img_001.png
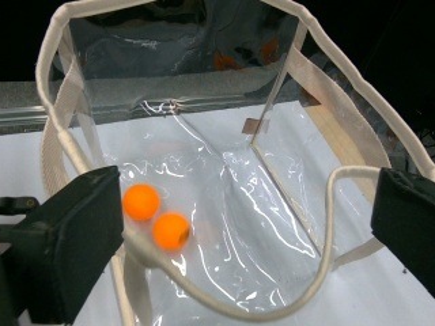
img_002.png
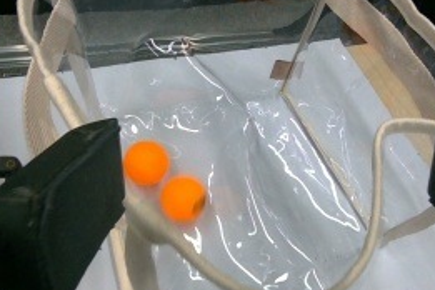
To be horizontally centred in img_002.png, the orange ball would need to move right.
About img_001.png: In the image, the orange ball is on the left.
